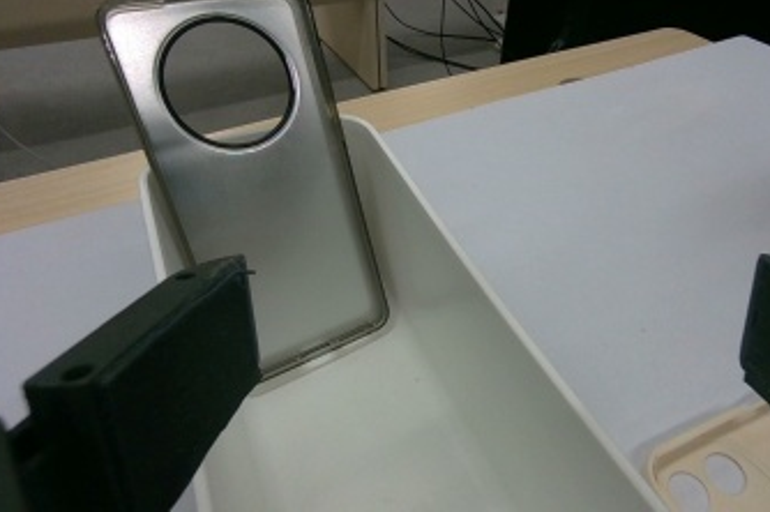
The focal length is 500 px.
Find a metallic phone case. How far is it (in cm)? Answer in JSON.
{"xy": [259, 194], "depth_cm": 21.6}
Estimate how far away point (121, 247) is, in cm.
29.2
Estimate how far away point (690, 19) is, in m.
1.249
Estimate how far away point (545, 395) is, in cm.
14.3
